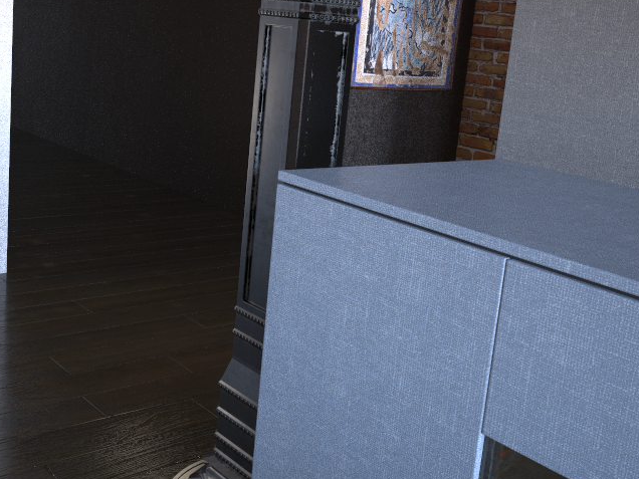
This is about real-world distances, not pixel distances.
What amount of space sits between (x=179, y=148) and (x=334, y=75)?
3585mm

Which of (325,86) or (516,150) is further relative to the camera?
(516,150)

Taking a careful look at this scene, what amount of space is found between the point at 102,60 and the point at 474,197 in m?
4.89

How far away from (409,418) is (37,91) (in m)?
6.00

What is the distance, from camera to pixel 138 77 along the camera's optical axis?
5.55 meters

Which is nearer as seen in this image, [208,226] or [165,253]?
[165,253]

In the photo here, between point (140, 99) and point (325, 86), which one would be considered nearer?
point (325, 86)

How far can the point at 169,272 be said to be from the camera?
371cm

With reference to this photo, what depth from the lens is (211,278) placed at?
3686 millimetres

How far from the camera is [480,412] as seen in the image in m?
1.22

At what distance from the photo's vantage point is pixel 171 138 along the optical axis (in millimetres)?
5313

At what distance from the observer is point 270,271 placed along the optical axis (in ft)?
5.08

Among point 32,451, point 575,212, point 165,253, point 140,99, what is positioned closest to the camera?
point 575,212

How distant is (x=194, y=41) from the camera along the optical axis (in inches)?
198

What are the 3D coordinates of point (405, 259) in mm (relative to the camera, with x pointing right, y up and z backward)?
(125, -29, -1302)

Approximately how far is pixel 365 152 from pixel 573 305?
356 cm

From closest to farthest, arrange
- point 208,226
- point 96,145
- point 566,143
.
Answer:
point 566,143 < point 208,226 < point 96,145

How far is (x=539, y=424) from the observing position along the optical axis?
45.3 inches

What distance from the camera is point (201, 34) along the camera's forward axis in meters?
4.98

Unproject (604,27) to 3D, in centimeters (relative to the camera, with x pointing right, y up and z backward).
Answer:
(114, 85, -355)

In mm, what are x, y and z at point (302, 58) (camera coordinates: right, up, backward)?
(-32, 351, -1713)

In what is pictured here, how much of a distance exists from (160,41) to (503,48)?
2.03m

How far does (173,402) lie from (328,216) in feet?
4.23
